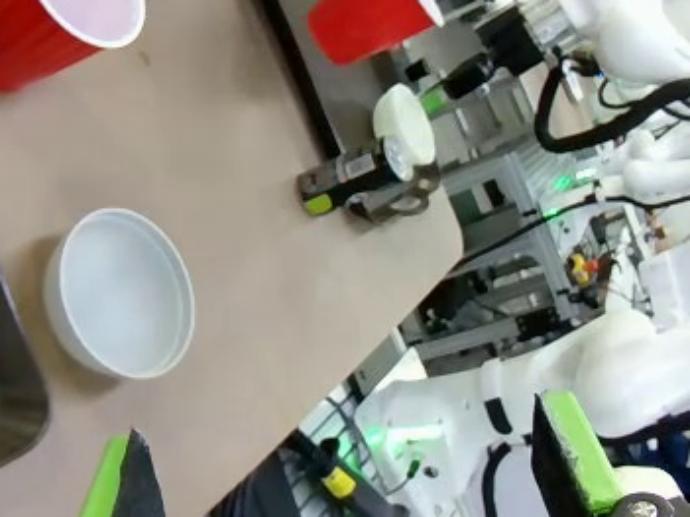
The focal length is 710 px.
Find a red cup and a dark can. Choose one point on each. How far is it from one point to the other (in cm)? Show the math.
Red cup: at (40, 2), depth ≈ 36.5 cm
Dark can: at (380, 164), depth ≈ 72.3 cm
Offset across the image ≈ 23.1 cm
Depth offset = 72.3 - 36.5 = 35.8 cm
Distance = √(offset across the image² + depth offset²) = √(23.1² + 35.8²) = 42.6 cm
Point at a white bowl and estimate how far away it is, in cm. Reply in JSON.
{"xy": [118, 291], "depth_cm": 47.5}
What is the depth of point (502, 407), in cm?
96.8
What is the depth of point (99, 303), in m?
0.460
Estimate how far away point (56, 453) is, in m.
0.394
